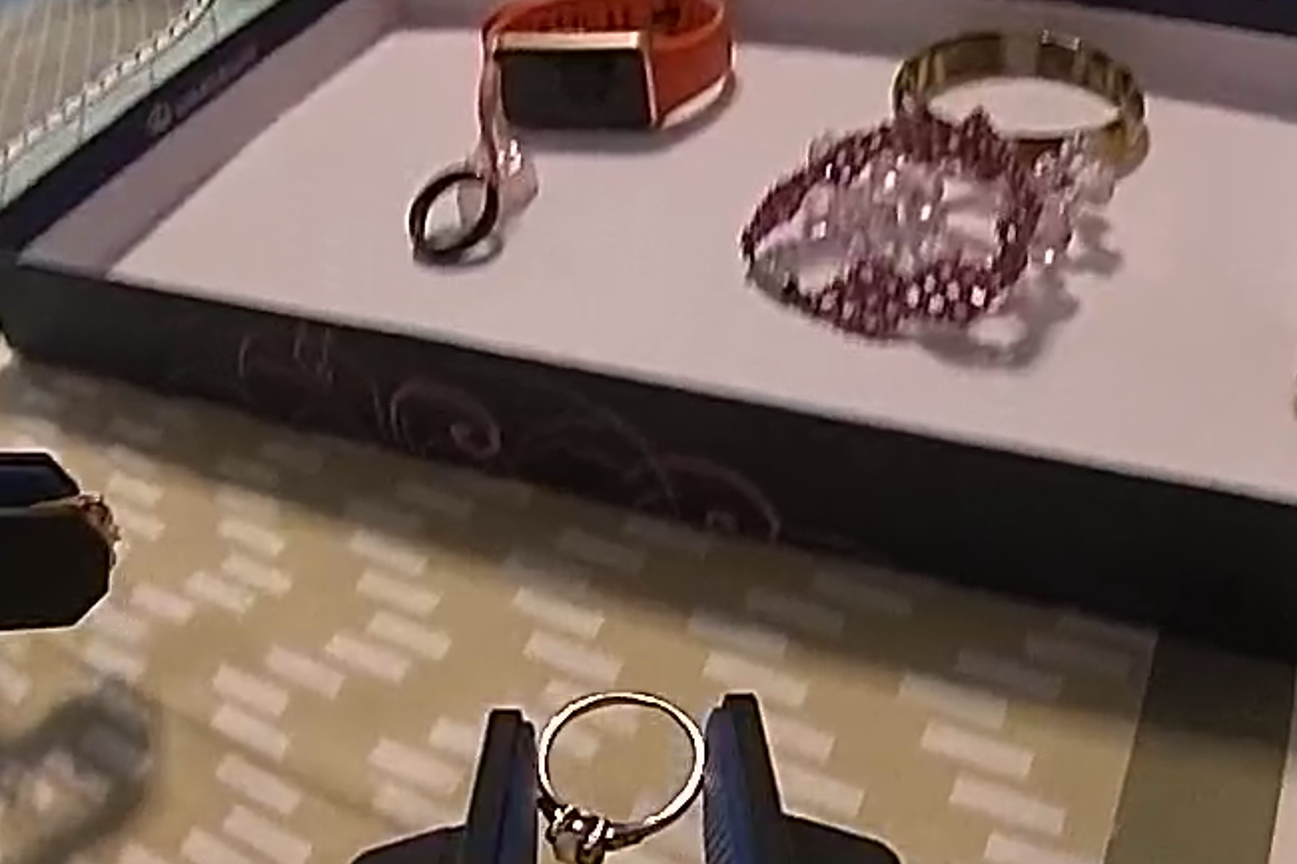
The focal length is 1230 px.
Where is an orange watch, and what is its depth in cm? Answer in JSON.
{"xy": [621, 50], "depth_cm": 28.3}
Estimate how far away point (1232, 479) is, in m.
0.187
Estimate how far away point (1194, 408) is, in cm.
20.0
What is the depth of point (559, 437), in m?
0.199
